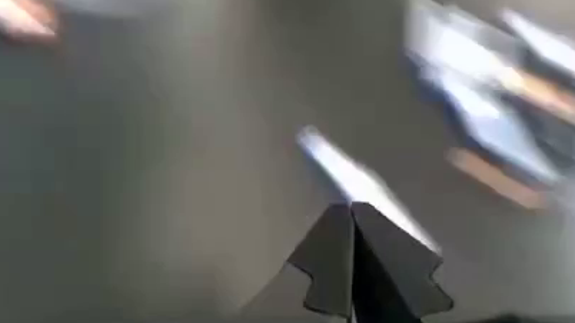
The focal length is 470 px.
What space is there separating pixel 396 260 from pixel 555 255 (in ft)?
0.64

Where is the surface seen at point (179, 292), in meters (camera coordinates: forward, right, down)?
(0.156, -0.036, 0.044)

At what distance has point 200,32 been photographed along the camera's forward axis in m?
0.19

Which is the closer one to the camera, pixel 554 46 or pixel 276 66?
pixel 276 66

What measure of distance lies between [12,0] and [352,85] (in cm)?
13.8

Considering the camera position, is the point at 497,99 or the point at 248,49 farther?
the point at 497,99

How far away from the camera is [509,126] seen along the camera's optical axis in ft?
0.80

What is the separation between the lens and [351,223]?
0.09 m

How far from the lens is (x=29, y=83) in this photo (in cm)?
16.1

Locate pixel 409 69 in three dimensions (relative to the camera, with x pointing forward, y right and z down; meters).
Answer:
(0.230, 0.062, -0.046)

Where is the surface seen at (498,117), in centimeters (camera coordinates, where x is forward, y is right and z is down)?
(23.9, 11.1, -2.3)

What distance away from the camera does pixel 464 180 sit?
0.22 metres

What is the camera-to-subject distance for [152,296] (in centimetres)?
15.3

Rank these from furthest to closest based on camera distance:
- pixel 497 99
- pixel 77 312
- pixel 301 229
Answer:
pixel 497 99, pixel 301 229, pixel 77 312

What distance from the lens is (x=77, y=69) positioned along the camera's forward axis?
169 millimetres

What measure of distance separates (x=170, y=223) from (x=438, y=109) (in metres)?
0.14

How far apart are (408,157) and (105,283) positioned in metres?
0.14

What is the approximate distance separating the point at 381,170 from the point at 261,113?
58 millimetres

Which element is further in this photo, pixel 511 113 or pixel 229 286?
pixel 511 113

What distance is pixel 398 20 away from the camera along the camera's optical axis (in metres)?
0.24

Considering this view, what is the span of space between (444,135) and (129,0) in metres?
0.15

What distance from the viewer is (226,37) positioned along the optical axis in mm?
196

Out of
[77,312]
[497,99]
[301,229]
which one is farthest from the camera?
[497,99]
